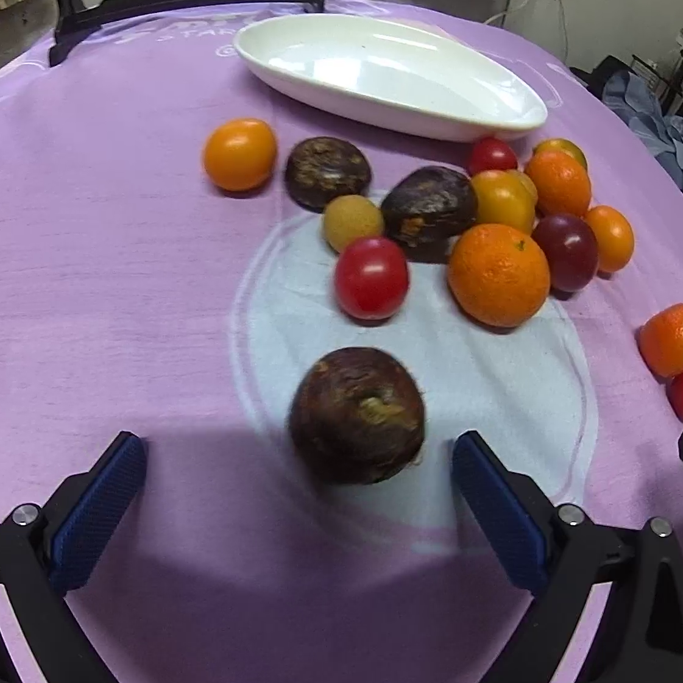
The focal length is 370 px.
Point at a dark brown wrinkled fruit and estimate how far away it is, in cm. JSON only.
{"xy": [359, 410], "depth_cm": 10.1}
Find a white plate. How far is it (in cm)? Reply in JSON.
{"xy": [389, 74], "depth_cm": 25.9}
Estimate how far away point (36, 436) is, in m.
0.108
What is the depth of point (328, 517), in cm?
10.4
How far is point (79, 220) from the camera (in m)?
0.160
